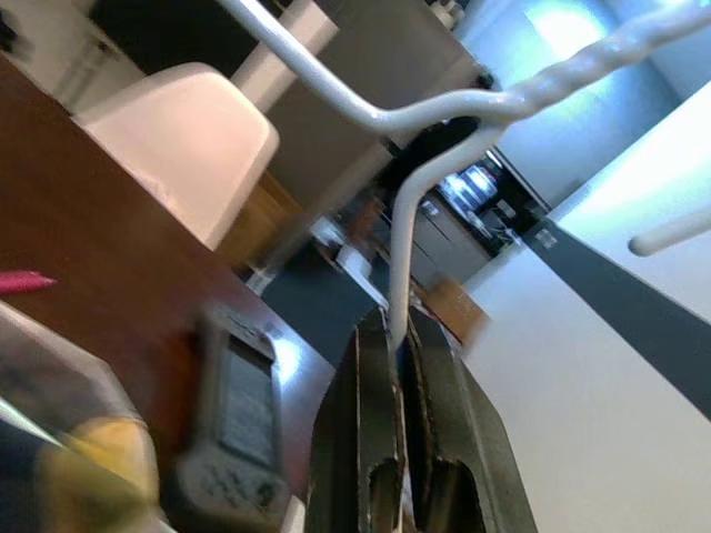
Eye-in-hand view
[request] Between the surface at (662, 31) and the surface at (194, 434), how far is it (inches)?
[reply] About 13.7 in, straight-line.
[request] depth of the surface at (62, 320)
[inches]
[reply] Its depth is about 13.8 in.
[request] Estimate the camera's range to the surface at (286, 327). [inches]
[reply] Around 23.9 in.
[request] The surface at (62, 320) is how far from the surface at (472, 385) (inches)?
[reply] Roughly 14.5 in.
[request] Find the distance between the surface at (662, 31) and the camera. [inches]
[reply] The depth is 2.9 in.
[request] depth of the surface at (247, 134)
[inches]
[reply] Looks like 44.8 in.
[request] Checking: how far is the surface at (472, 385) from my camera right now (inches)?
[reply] 3.1 in.
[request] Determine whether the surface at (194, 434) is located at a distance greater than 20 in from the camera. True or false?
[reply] false
